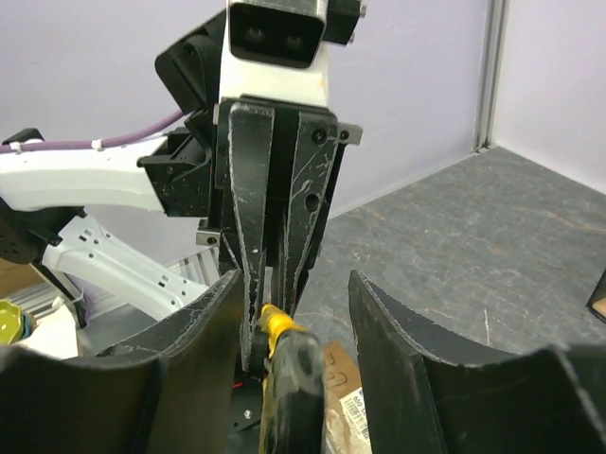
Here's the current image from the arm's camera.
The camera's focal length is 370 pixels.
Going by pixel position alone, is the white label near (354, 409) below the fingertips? yes
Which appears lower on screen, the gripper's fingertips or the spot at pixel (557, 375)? the spot at pixel (557, 375)
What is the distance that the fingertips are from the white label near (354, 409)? 34.0 centimetres
